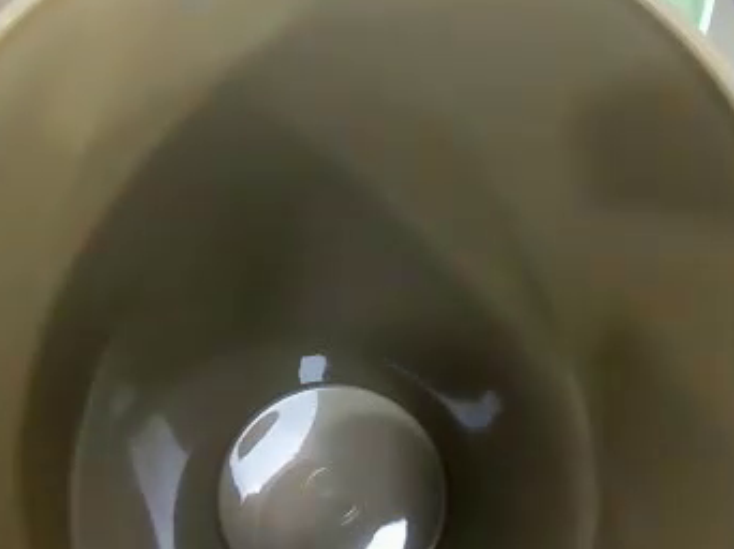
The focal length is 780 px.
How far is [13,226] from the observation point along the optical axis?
0.320ft

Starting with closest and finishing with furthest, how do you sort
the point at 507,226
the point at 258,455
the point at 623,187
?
1. the point at 623,187
2. the point at 507,226
3. the point at 258,455

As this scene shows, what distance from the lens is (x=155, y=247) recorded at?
0.127m

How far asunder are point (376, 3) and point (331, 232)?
48 mm

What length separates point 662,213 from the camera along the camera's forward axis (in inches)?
3.86

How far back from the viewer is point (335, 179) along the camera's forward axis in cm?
13.0

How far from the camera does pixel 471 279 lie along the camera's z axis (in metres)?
0.137

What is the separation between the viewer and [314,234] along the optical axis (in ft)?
0.462

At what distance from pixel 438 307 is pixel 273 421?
0.045 meters

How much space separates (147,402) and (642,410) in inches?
3.49

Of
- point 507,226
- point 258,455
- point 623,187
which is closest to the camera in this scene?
point 623,187

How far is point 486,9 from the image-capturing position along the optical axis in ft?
0.324

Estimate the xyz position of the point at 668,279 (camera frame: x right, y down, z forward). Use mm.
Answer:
(41, 1, 100)

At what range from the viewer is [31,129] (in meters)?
0.093

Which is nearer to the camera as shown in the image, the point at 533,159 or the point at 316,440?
the point at 533,159

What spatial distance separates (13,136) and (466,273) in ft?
0.262

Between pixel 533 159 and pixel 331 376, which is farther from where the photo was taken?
pixel 331 376

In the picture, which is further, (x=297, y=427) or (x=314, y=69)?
(x=297, y=427)

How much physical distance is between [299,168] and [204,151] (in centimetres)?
1.7

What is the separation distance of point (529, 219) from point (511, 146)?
0.042ft

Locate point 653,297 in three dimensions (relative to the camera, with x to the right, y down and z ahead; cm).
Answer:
(4.0, 0.3, 10.4)

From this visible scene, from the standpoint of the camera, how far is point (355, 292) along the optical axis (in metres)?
0.152

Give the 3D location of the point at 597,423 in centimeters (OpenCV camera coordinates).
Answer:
(3.7, 2.4, 12.0)
